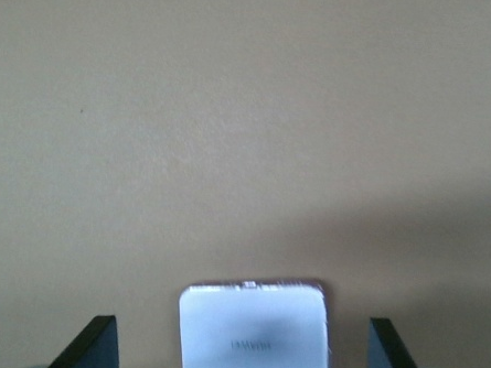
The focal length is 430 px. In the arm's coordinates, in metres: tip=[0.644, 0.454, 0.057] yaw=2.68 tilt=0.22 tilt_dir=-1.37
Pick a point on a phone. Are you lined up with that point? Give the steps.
Phone: at (254, 336)
Spot straight below the gripper: (266, 299)
Gap right in the picture ≈ -0.006 m
Gap up in the picture ≈ -0.017 m
Picture right, in the arm's axes = (cos(yaw), sin(yaw)) = (cos(2.68), sin(2.68)) = (-0.895, 0.445)
Picture up, in the arm's axes = (-sin(yaw), cos(yaw)) = (-0.445, -0.895)
Move = gap right × picture right + gap up × picture up = -0.006 × (-0.895, 0.445) + (-0.017) × (-0.445, -0.895) = (0.013, 0.013) m
New position = tip + move = (0.644, 0.454) + (0.013, 0.013) = (0.657, 0.467) m
Distance to move = √(0.013² + 0.013²) = 0.018 m
Lined up (within 0.02 m)? 0.018 < 0.02, so yes
